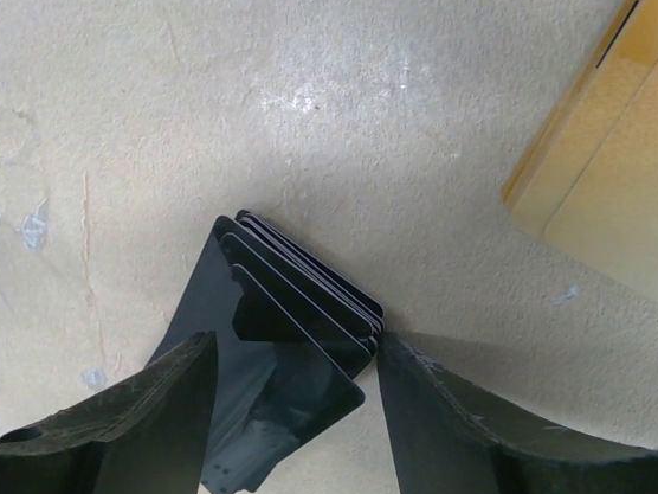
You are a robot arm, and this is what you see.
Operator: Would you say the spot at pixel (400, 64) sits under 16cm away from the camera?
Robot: yes
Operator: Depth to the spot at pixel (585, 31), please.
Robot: 10.9cm
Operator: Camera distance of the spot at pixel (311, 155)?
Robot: 14.2cm
